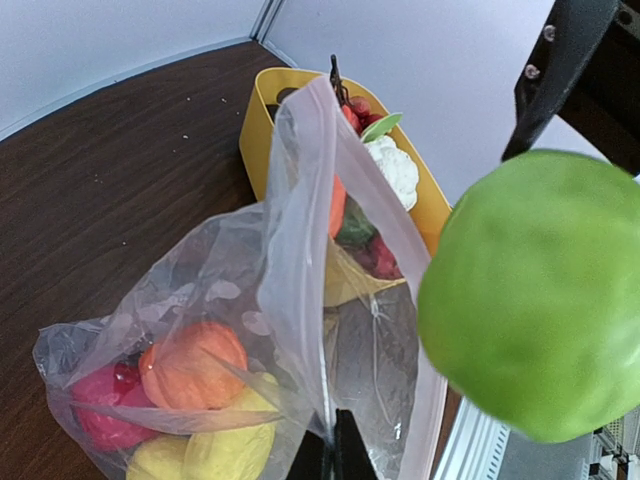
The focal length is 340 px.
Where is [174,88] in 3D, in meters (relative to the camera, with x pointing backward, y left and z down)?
(-0.448, 0.240, -0.253)

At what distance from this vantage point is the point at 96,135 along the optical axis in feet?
1.142

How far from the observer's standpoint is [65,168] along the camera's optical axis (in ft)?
1.015

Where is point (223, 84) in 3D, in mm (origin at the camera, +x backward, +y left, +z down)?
(-504, 177, -281)

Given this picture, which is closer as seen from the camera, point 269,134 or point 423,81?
point 269,134

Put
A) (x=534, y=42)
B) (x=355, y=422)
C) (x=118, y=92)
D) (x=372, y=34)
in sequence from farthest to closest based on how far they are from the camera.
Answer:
1. (x=372, y=34)
2. (x=534, y=42)
3. (x=118, y=92)
4. (x=355, y=422)

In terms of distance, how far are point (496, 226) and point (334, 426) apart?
63 mm

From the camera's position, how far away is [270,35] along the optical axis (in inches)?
25.45

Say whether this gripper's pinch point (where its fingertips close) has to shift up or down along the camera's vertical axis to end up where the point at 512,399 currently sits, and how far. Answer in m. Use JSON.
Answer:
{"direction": "up", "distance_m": 0.024}

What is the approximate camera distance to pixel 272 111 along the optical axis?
0.405m

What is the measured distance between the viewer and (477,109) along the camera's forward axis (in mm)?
555

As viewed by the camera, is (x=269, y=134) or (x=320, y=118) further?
(x=269, y=134)

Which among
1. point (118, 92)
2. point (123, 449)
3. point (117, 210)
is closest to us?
point (123, 449)

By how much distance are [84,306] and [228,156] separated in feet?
0.888

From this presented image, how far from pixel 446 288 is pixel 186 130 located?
0.453 meters

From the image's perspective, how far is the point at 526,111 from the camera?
0.251 ft

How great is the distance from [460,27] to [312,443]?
646 mm

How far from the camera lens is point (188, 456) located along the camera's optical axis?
196 mm

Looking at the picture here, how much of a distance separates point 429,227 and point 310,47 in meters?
0.478

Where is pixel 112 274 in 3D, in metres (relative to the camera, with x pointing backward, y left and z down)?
(-0.293, 0.219, 0.024)

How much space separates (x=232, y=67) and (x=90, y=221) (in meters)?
0.394

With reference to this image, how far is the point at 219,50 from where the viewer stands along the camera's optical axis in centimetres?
55.0

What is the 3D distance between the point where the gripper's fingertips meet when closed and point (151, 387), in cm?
18.3

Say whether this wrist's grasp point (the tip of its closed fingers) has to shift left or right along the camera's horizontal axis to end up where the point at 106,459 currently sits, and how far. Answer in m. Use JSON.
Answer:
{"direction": "left", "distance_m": 0.191}

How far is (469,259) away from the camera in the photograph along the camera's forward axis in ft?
0.223

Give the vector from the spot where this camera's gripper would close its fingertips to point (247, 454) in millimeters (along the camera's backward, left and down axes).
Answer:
(-103, 56, 86)

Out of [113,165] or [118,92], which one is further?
[118,92]
